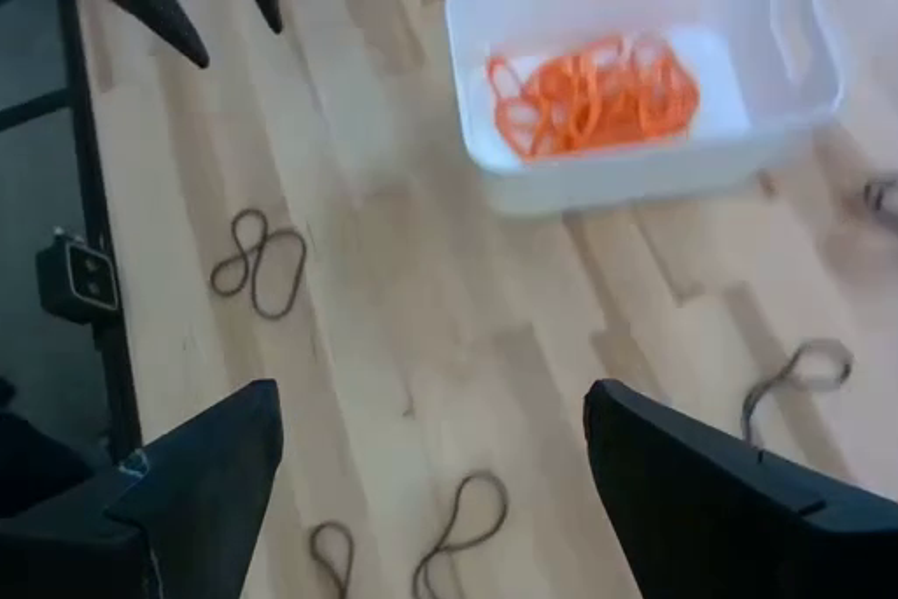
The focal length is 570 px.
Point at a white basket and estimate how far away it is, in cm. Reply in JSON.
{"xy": [755, 44], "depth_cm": 35.6}
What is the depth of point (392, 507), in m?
0.350
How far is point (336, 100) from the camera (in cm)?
43.7
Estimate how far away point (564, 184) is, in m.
0.334
